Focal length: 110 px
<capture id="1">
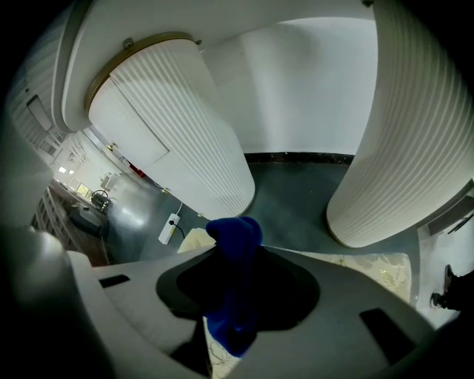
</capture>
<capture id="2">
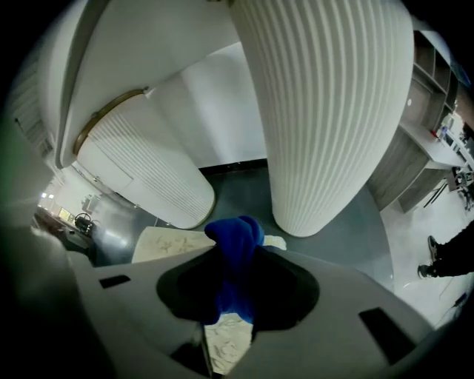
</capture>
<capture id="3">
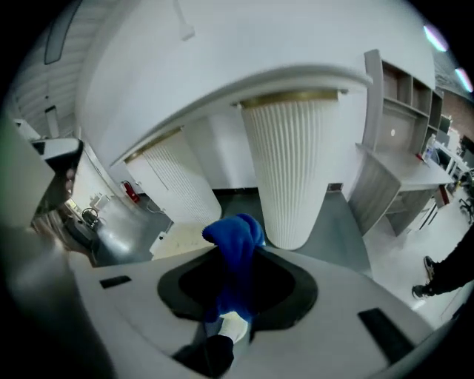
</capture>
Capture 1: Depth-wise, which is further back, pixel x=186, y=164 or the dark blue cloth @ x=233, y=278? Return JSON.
{"result": "pixel x=186, y=164"}
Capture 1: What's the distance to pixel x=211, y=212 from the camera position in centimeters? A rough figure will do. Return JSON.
{"result_cm": 52}
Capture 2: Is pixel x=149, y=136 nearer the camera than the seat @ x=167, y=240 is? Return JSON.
{"result": false}
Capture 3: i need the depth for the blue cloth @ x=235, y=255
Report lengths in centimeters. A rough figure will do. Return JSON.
{"result_cm": 9}
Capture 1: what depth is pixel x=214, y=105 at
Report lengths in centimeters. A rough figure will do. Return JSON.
{"result_cm": 27}
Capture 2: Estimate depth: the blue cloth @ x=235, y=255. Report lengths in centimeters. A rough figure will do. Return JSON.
{"result_cm": 9}
